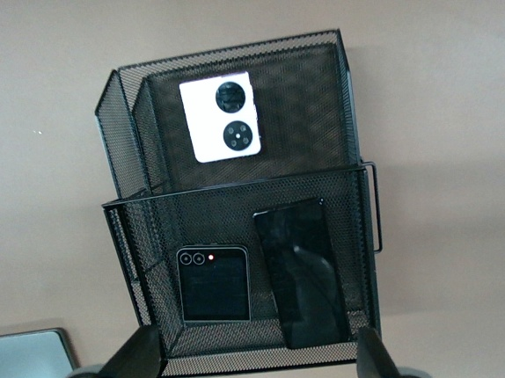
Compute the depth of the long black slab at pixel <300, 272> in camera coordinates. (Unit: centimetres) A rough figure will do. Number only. 34
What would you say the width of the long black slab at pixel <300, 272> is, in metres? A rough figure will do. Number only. 0.07
